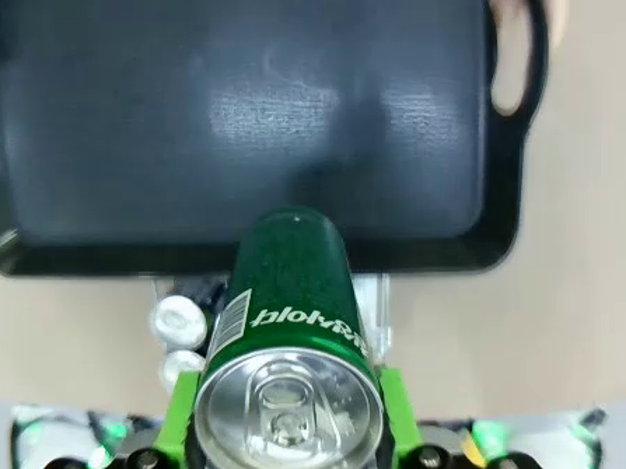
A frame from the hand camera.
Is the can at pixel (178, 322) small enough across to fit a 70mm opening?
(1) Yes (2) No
1
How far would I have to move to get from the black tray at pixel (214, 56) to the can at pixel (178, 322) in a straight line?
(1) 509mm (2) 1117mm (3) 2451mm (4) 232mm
4
